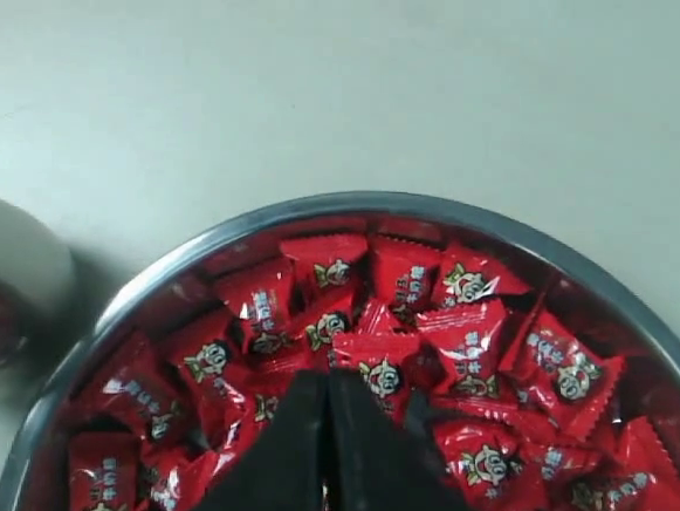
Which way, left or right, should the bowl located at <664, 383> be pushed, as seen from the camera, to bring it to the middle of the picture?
Left.
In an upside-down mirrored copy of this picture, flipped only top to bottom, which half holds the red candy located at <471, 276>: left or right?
Right.
